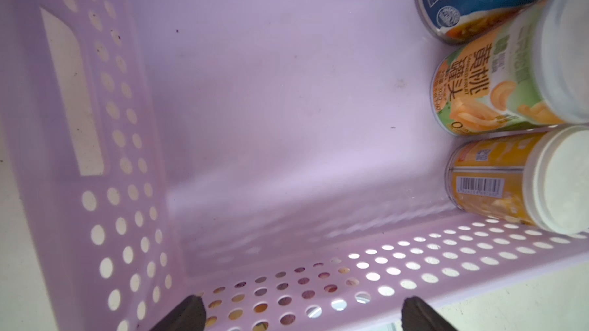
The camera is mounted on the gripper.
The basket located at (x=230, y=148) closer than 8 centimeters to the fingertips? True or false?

False

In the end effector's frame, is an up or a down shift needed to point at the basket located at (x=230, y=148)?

Up

